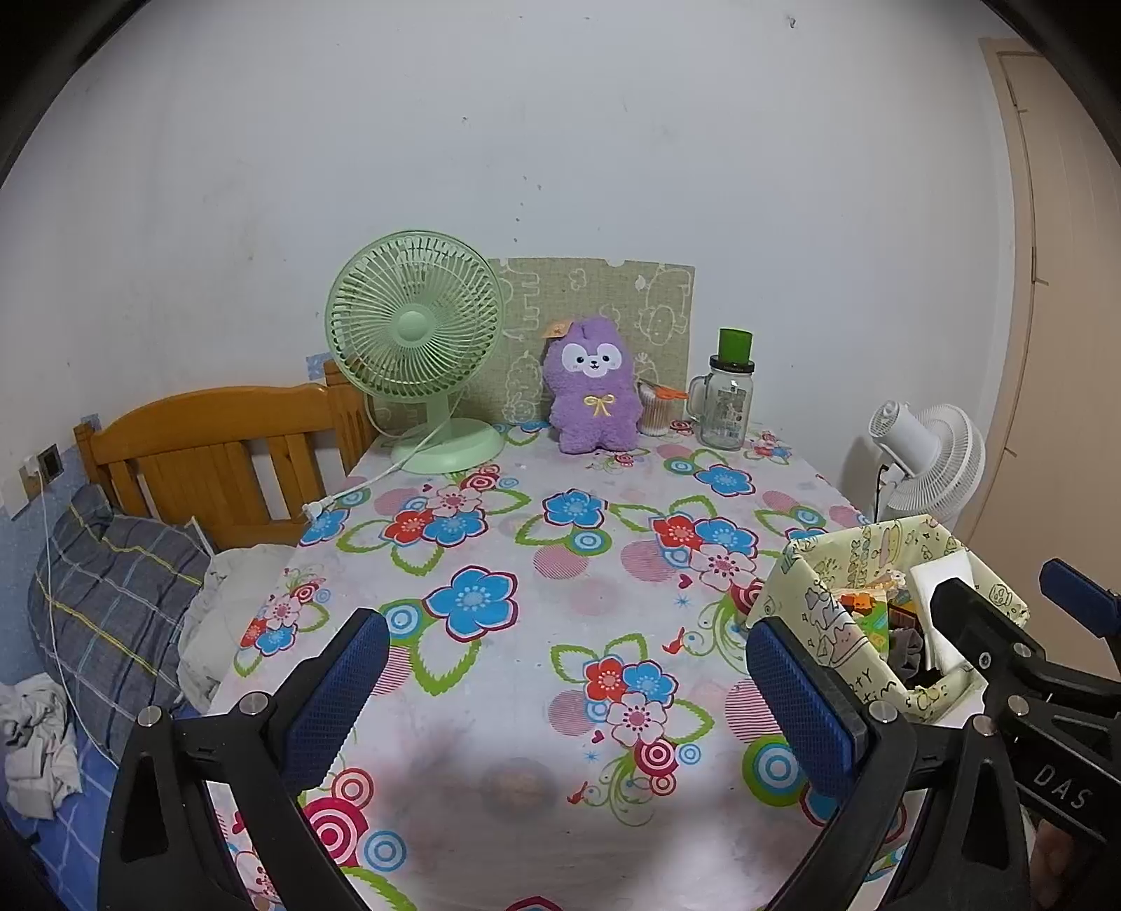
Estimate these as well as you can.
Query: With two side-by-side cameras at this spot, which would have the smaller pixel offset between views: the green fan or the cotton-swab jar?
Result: the cotton-swab jar
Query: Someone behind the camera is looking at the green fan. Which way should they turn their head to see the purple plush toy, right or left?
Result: right
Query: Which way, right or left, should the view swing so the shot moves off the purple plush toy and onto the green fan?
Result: left
